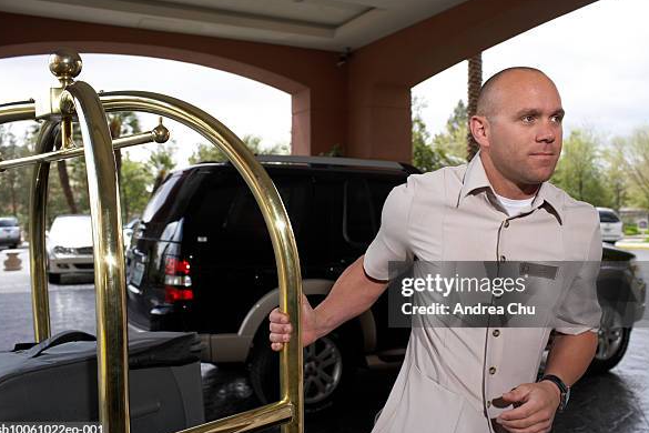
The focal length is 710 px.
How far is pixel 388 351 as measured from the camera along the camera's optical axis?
573cm

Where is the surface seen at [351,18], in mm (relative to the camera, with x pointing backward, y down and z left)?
(-11876, -3299, -444)

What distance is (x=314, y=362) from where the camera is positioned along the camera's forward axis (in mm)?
5466

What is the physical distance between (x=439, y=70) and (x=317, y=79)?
2.48 metres

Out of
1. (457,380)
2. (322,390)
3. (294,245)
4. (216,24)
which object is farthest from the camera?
(216,24)

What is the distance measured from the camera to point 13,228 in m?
28.3

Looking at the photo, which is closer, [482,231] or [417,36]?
[482,231]

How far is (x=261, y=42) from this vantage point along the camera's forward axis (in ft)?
43.1

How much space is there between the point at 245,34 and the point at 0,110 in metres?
11.5

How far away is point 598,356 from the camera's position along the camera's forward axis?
685 centimetres

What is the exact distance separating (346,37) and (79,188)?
25.8 meters

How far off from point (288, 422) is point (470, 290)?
696 millimetres

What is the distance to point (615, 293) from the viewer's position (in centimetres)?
683

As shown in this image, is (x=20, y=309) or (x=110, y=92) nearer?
(x=110, y=92)

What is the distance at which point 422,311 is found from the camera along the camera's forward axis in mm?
2006

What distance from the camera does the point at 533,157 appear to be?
69.2 inches

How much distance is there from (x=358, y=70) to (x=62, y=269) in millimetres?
7256

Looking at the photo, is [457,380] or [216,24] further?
[216,24]

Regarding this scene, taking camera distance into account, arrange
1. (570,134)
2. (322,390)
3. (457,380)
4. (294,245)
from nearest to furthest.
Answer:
(294,245)
(457,380)
(322,390)
(570,134)

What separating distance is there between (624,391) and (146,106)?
610cm

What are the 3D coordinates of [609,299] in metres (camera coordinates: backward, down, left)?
(-6.81, 0.79, -2.73)

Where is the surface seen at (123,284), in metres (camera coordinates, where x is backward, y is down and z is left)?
(-1.06, 0.10, 0.30)

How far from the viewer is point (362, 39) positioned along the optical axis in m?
12.9
